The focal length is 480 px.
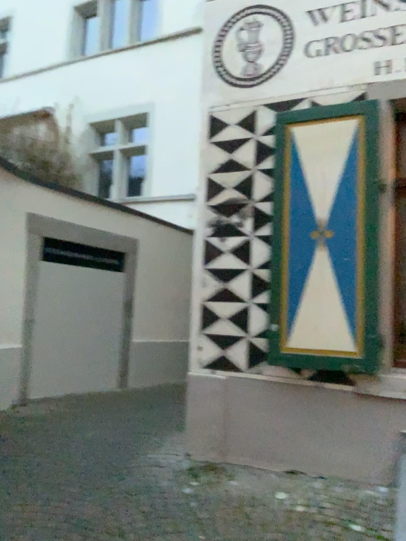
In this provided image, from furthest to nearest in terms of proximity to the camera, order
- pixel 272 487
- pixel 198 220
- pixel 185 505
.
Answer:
pixel 198 220 > pixel 272 487 > pixel 185 505

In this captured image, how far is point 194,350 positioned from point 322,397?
1.06m

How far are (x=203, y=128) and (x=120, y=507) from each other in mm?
2936

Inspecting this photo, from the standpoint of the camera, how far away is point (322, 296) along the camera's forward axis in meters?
3.43

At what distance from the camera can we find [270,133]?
3760mm

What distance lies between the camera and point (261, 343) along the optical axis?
12.1 feet

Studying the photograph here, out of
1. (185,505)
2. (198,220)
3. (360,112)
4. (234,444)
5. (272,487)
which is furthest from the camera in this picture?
(198,220)

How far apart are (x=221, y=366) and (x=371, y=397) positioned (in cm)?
115

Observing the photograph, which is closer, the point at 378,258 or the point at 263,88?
the point at 378,258

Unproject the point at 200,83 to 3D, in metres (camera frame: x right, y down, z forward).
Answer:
(-0.02, -1.63, 4.16)

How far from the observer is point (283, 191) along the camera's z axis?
3603mm

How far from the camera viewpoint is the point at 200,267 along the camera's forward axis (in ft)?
13.0

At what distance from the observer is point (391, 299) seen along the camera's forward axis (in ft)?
10.8

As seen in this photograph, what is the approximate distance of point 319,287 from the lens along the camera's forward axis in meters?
3.44

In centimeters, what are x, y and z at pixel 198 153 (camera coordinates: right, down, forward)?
(-4, -102, 414)

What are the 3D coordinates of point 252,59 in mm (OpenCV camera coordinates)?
(407, -1741, 3923)

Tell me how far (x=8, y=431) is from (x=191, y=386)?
162cm

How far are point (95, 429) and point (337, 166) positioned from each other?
3030 mm

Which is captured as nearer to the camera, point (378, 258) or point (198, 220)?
point (378, 258)

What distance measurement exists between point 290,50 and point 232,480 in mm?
3257

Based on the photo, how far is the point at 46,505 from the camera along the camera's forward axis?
2795 mm

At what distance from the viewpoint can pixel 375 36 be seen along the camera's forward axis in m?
3.48

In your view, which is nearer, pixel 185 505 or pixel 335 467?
pixel 185 505
